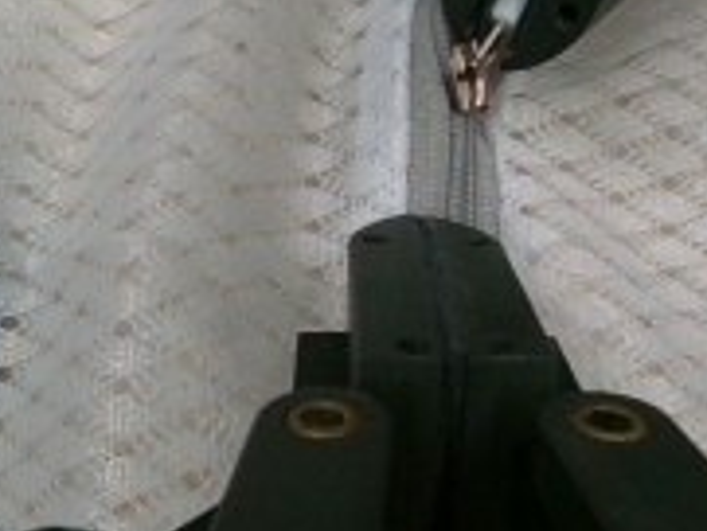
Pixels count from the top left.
Out of the surface at (529, 72) and the surface at (494, 255), which is closer in? The surface at (494, 255).
Out of the surface at (271, 154) and the surface at (353, 380), which is closer in? The surface at (353, 380).
Out of the surface at (490, 482) and the surface at (572, 37), which is closer in? The surface at (490, 482).
Please compute the straight-line distance between the surface at (365, 154) and the surface at (271, 154). Measure in centimeters. 1.3 cm.
